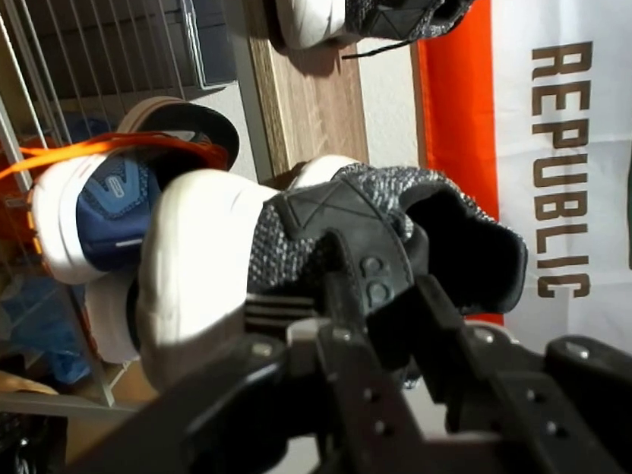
pixel (x=513, y=109) distance from viewpoint	89.0 cm
camera range to pixel (x=82, y=88)	95.6 cm
deeper object, pixel (x=131, y=396) vs pixel (x=74, y=447)	Pixel (x=74, y=447)
